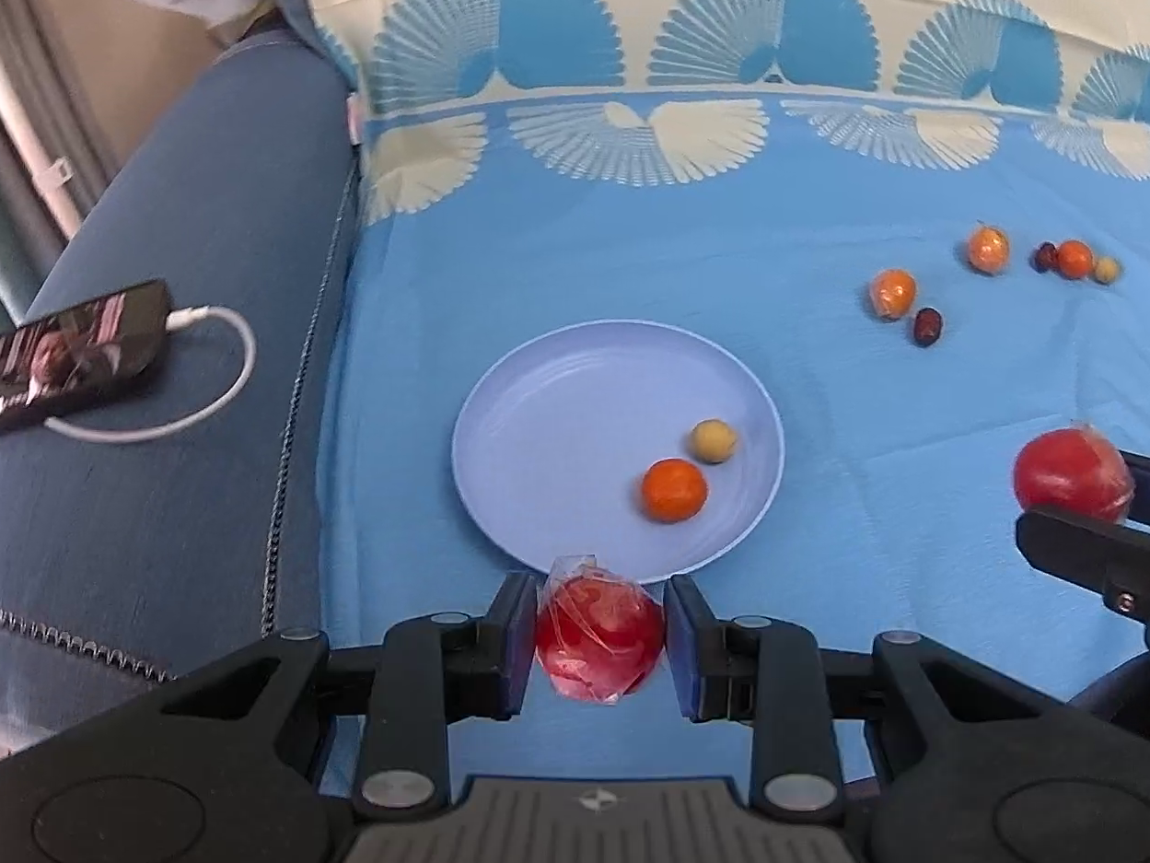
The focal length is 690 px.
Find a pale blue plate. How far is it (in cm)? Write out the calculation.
Location: (532, 445)
Edge pixels: (454, 428), (783, 471)
Size in pixels = sqrt((783 - 454)^2 + (471 - 428)^2) = 332 px
Physical size ≈ 20.1 cm
Distance from the camera = focal length * physical size / size in pixels = 690 * 20.1 / 332 = 41.8 cm
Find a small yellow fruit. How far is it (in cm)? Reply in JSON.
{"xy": [714, 442], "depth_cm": 41.2}
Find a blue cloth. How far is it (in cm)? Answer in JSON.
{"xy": [854, 380], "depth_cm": 46.2}
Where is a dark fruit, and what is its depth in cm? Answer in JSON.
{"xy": [1045, 258], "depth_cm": 52.6}
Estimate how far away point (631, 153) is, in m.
0.65
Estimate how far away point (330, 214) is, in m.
0.54
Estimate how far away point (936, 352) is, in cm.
47.4
